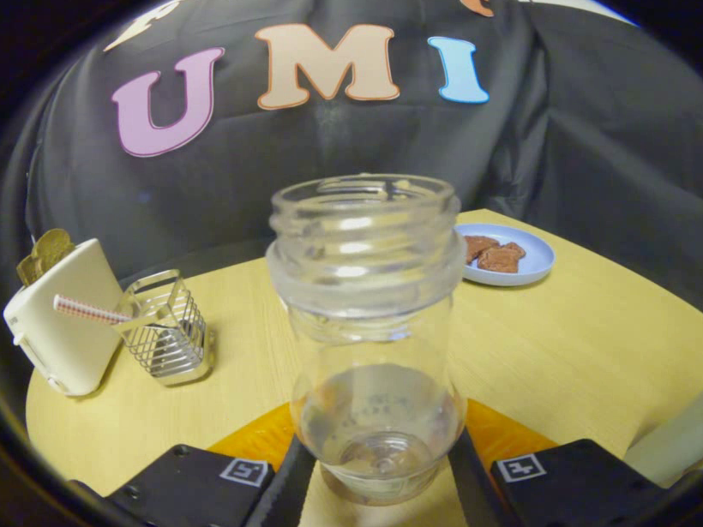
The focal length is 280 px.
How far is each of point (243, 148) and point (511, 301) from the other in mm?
554

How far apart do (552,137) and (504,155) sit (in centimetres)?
29.9

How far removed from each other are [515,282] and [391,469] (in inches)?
12.79

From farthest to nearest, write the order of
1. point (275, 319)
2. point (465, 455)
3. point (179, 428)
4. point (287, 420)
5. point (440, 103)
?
1. point (440, 103)
2. point (275, 319)
3. point (179, 428)
4. point (287, 420)
5. point (465, 455)

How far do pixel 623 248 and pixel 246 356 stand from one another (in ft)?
3.368

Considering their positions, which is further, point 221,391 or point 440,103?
point 440,103

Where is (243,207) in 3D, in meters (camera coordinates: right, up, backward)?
(-0.226, 0.134, -0.543)

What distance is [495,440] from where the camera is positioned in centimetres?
7.8

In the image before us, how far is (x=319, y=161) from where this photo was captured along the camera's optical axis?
54.9 centimetres

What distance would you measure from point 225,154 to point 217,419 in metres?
0.514

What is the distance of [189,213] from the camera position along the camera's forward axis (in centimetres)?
50.8

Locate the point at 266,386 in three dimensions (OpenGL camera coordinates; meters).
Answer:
(-0.079, -0.121, -0.219)

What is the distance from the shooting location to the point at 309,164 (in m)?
0.546

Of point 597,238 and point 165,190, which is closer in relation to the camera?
point 165,190

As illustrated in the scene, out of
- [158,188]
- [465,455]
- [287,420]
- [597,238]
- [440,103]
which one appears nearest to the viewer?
[465,455]

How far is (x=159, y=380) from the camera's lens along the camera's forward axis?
0.206 metres

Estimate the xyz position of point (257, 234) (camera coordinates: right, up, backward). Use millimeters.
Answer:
(-202, 74, -578)

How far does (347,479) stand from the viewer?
8.5cm

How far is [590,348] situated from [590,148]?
876mm

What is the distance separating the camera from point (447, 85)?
0.544m

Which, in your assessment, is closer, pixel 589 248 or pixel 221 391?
pixel 221 391

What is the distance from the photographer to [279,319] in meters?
0.302

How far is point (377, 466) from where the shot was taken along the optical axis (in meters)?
0.078
